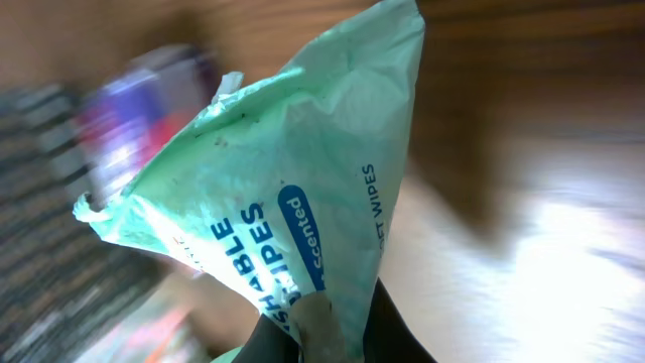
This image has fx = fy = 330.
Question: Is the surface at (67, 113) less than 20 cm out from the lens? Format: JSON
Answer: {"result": false}

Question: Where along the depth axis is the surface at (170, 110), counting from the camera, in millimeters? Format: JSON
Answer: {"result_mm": 166}

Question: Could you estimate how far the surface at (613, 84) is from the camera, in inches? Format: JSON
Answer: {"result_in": 3}

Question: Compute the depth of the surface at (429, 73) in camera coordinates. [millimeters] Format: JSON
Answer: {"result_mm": 110}

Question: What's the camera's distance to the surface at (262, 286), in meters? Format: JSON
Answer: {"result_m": 0.07}

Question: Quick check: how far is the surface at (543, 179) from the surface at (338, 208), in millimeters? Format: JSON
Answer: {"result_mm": 71}

